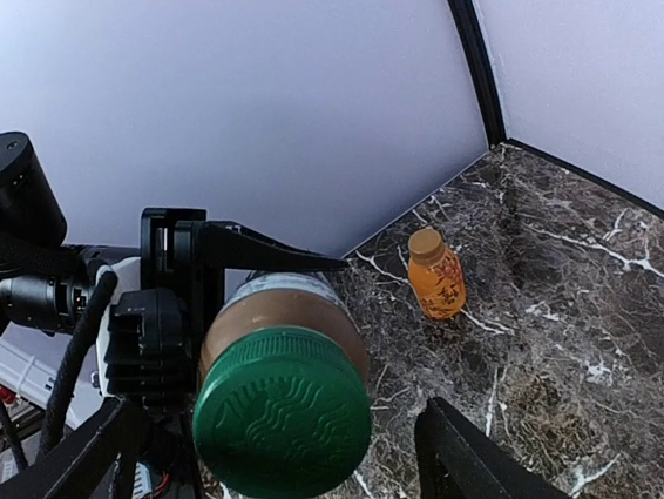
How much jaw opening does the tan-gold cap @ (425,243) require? 1.5 inches
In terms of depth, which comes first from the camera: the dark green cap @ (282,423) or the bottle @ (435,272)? The dark green cap
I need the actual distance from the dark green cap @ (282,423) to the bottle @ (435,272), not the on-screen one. 15.2 inches
